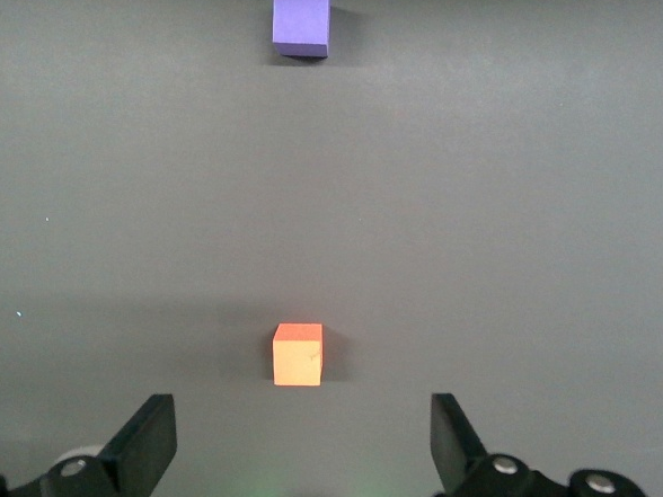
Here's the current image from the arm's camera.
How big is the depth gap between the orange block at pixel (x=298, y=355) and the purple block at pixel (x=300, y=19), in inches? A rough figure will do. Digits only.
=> 3
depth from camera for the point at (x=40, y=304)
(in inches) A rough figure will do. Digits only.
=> 24
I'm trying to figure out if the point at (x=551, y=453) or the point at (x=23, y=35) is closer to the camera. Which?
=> point at (x=23, y=35)
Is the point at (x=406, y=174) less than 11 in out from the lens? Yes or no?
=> No
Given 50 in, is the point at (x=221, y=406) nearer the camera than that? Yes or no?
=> Yes
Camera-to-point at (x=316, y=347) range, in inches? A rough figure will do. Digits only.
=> 22
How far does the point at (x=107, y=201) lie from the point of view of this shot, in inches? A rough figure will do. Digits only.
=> 23
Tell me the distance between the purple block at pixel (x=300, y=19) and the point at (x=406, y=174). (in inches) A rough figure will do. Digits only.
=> 9
